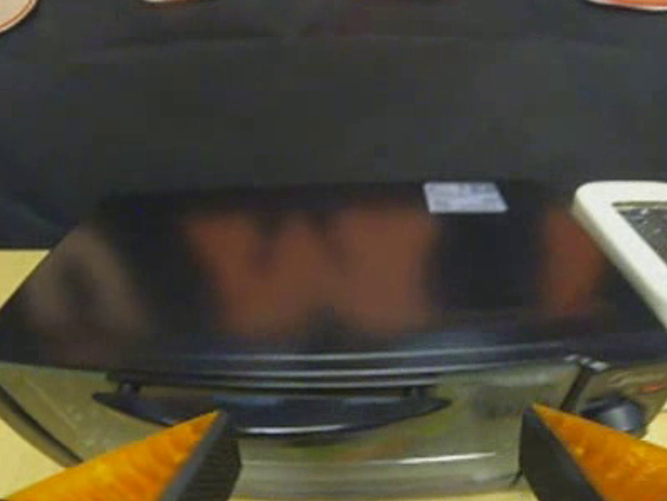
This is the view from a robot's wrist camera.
Q: Let me know the depth of the toaster oven located at [328, 313].
A: 10.5 in.
Q: Kindly provide the distance between the surface at [298, 286] and the toaster oven located at [328, 313].
A: 1.2 in.
Q: I'd like the distance from the camera to the dark bar handle located at [296, 411].
A: 8.9 in.
Q: Is the camera more than 20 in away from the surface at [330, 10]? Reply YES or NO.
A: YES.
